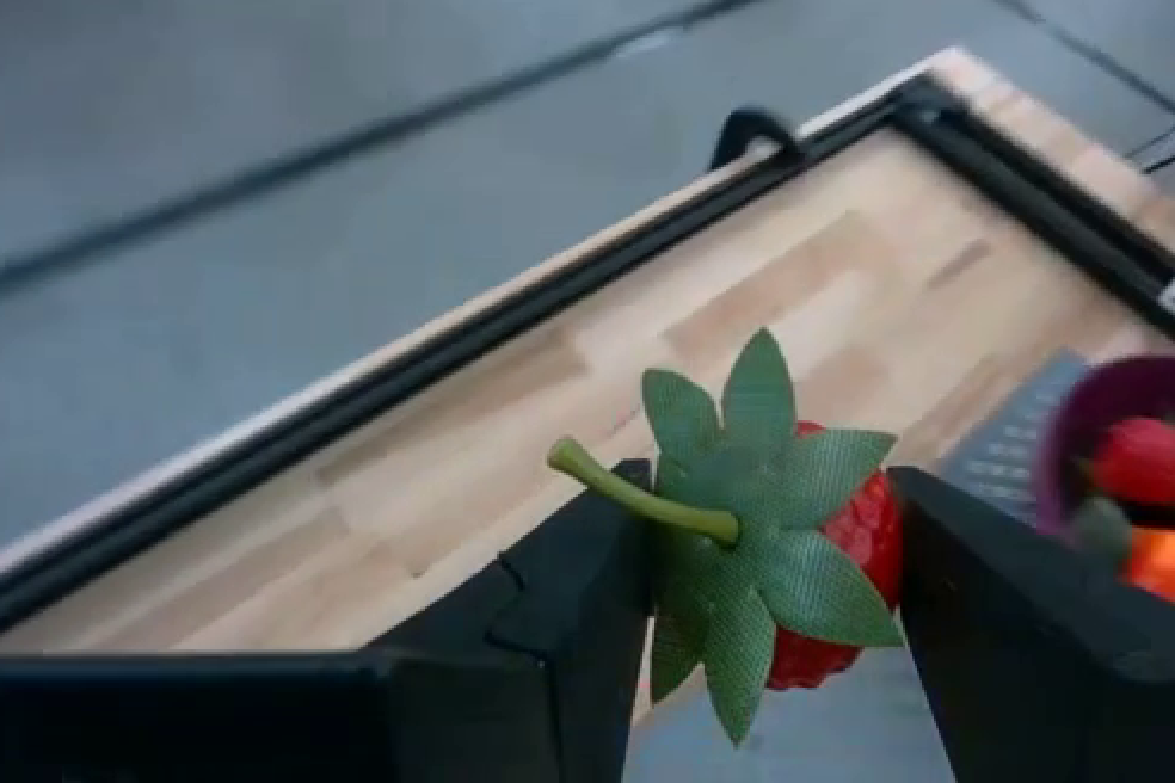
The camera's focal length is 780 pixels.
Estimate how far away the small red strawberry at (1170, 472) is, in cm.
29.9
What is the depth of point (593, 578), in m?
0.071
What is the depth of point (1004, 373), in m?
0.587
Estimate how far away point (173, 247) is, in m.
1.554
